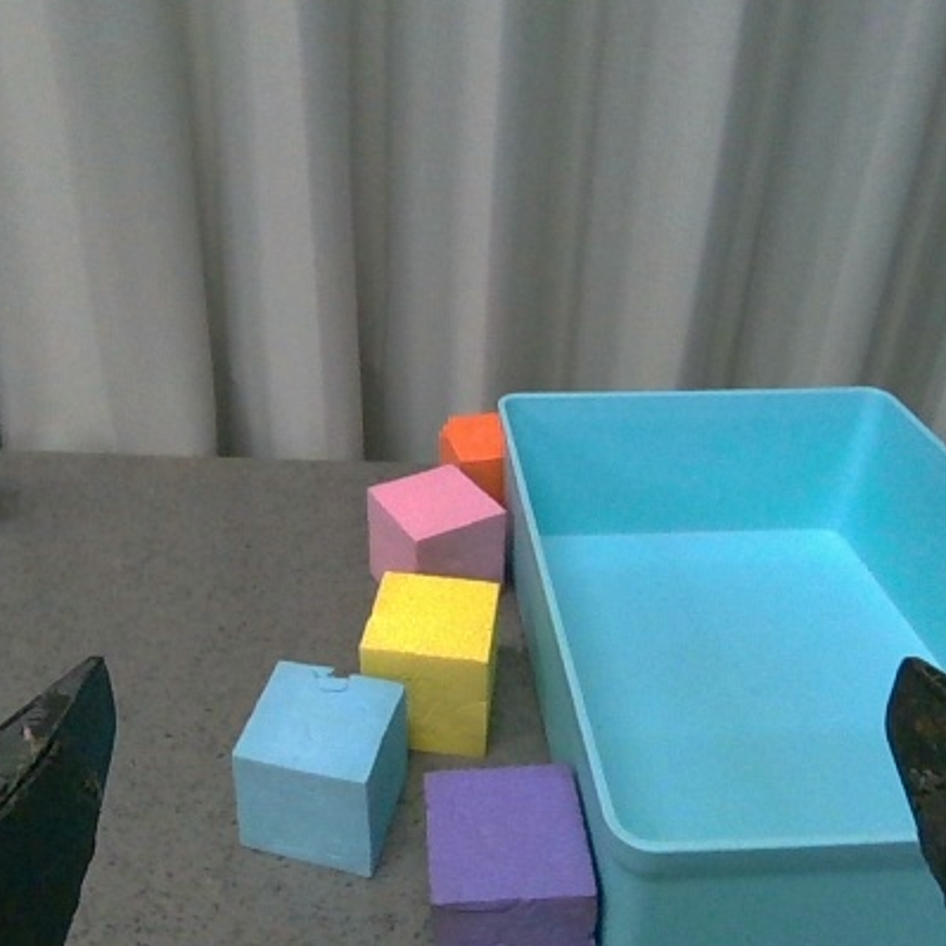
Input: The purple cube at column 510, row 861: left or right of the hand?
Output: right
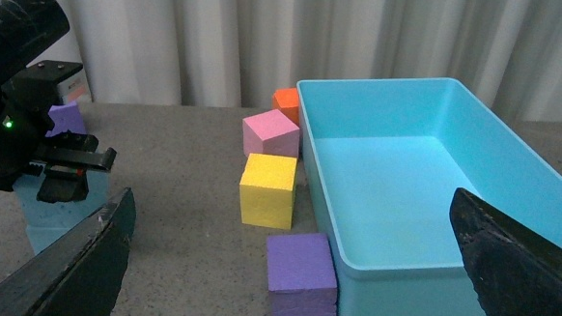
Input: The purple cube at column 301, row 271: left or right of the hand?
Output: right
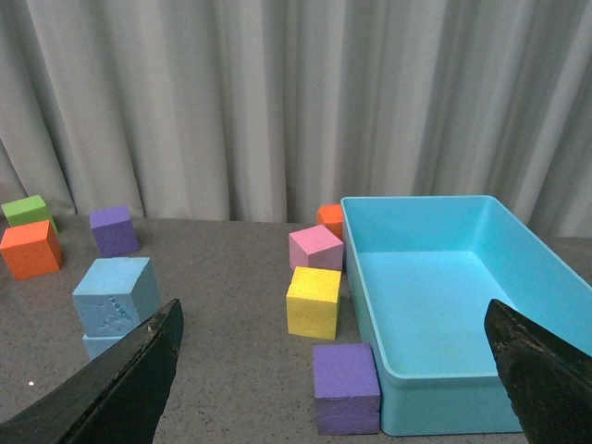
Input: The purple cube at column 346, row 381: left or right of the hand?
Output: right
